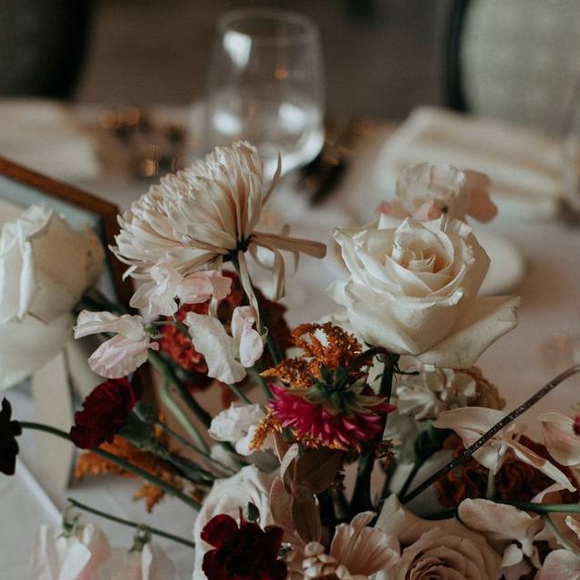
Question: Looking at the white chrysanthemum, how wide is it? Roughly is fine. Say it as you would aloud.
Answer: Seven centimetres

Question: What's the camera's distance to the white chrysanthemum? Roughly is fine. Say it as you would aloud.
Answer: Sixty-one centimetres

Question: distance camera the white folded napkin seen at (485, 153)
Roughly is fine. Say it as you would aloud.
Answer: One hundred twenty-two centimetres

